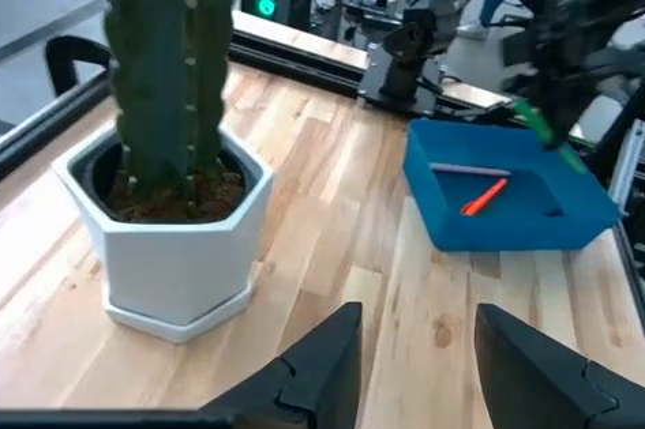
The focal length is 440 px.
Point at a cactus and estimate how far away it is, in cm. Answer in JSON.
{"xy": [169, 34], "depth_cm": 22.4}
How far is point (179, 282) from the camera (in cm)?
32.8
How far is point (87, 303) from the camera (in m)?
0.382
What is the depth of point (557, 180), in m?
0.675
